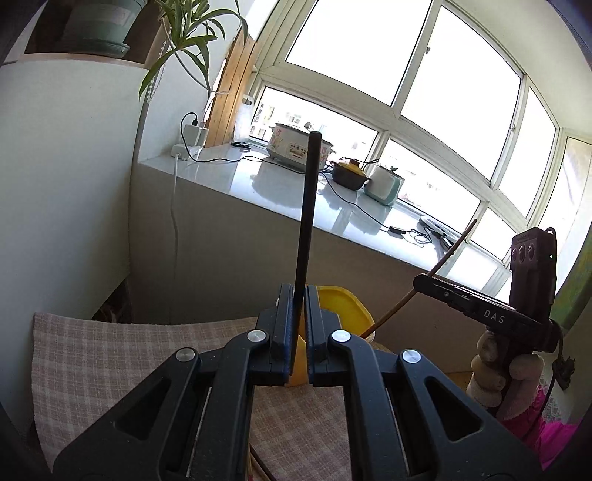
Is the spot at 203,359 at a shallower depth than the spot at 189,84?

Yes.

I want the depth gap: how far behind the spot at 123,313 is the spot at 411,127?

18.2 in.

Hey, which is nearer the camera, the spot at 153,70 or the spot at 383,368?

The spot at 383,368.

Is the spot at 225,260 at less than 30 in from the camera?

Yes.

